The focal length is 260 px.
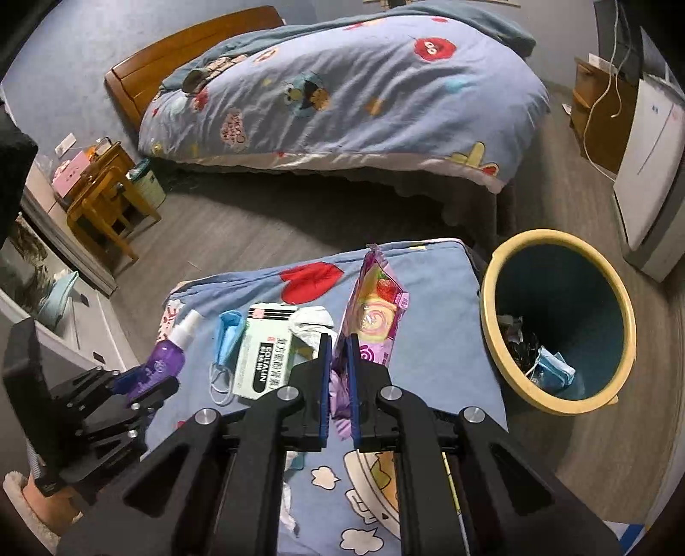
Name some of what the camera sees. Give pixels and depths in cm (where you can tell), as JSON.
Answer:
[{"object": "green-white medicine box", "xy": [266, 355], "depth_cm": 30.4}, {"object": "blue face mask", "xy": [227, 338], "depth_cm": 30.8}, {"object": "bed", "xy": [343, 99], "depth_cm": 45.3}, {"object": "wooden stool", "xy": [107, 201]}, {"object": "white appliance", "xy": [651, 180]}, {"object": "pink candy wrapper", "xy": [375, 317]}]

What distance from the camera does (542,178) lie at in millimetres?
710

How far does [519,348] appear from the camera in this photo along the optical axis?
38.1 centimetres

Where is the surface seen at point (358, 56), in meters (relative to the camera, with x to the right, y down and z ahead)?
(0.040, -0.446, 0.382)

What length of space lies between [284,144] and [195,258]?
1.729 feet

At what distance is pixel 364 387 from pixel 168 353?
183mm

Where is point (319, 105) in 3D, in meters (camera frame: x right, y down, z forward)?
(-0.043, -0.392, 0.497)

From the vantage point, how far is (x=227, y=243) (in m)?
0.854

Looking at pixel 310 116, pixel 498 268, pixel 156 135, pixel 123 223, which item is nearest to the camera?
pixel 498 268

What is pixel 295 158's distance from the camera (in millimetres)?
616

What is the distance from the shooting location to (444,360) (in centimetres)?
27.0

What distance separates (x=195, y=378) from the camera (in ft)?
1.073

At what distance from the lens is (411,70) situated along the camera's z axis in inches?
12.88

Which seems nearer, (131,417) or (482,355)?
(131,417)

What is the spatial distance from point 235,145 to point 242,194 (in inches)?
11.35

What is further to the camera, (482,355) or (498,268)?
(498,268)

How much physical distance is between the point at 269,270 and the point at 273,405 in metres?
0.340

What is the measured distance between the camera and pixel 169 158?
110.3 centimetres
